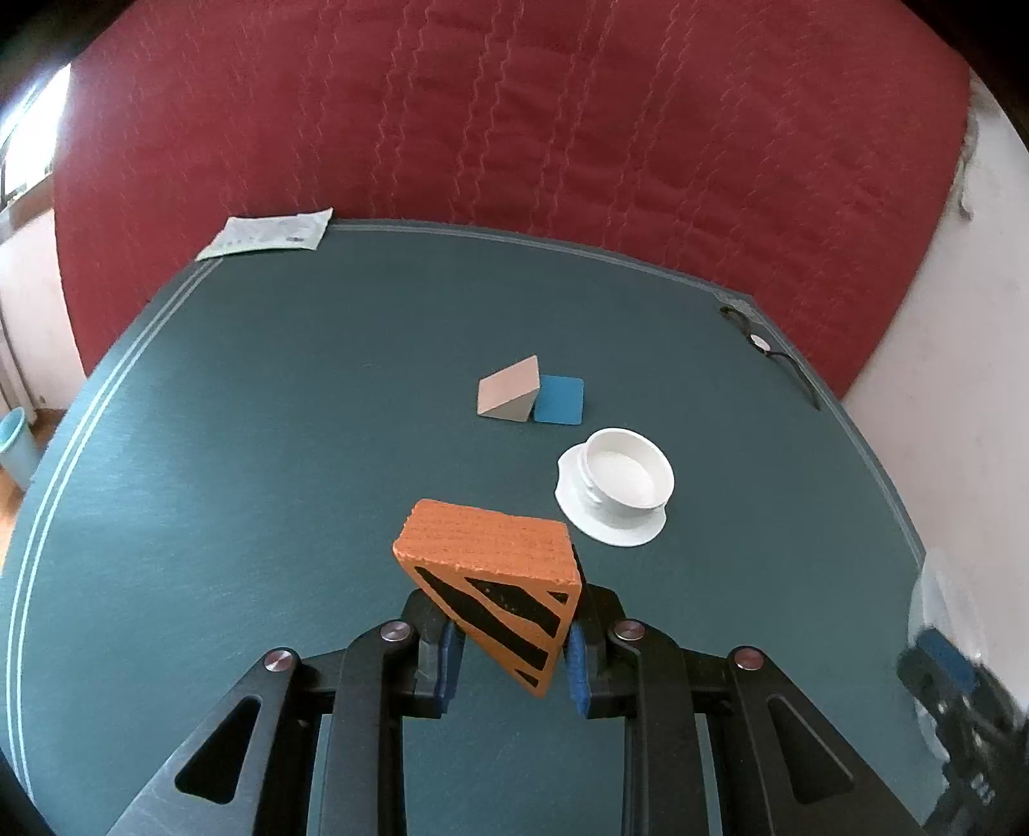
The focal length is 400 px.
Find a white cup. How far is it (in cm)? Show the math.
Pixel: (616, 480)
Edge pixels: (599, 541), (627, 429)
Span in the image = sqrt((627 - 599)^2 + (541 - 429)^2) = 115 px
Physical span: about 5.8 cm
Depth = focal length * physical span / span in the image = 400 * 5.8 / 115 = 20.2 cm
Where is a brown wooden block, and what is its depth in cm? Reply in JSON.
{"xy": [498, 573], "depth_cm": 7.9}
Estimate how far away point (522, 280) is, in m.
0.351
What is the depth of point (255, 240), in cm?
30.6
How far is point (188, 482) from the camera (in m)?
0.147
